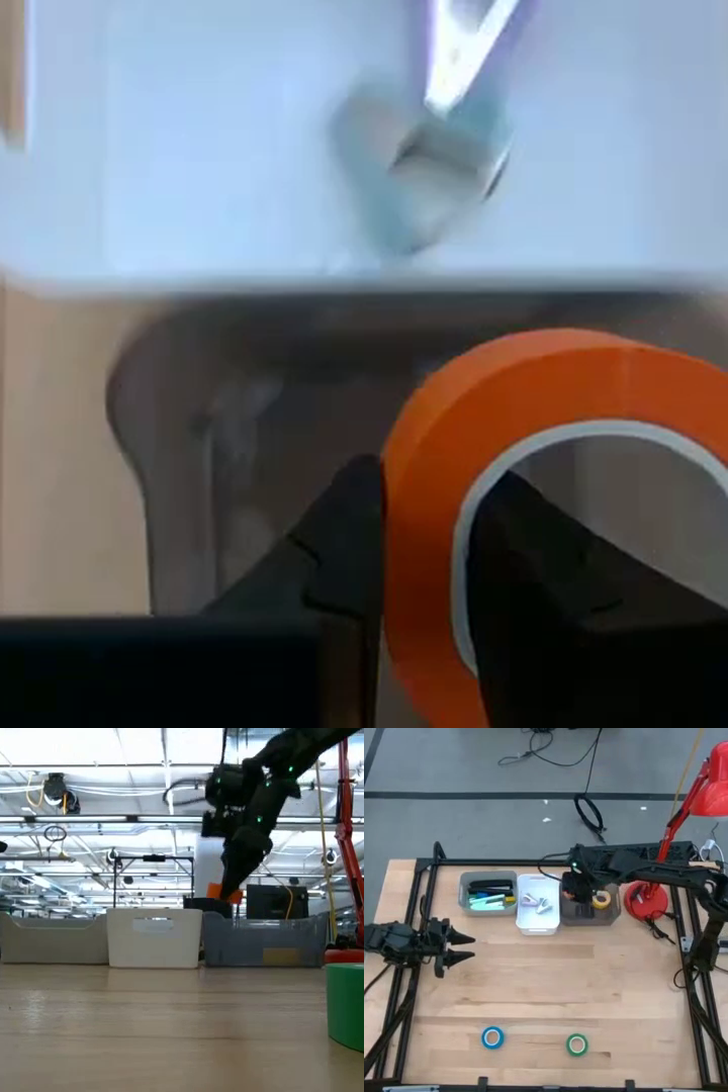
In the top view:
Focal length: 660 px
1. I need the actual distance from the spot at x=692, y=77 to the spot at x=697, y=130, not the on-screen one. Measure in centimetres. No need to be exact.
2 centimetres
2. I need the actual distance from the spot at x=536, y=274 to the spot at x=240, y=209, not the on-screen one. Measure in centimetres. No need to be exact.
10 centimetres
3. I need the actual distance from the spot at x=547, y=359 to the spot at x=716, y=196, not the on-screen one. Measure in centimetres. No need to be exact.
18 centimetres
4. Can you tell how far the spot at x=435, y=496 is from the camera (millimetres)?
86 millimetres
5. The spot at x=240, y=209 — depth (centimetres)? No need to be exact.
21 centimetres
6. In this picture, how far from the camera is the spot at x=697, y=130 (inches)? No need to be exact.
9 inches
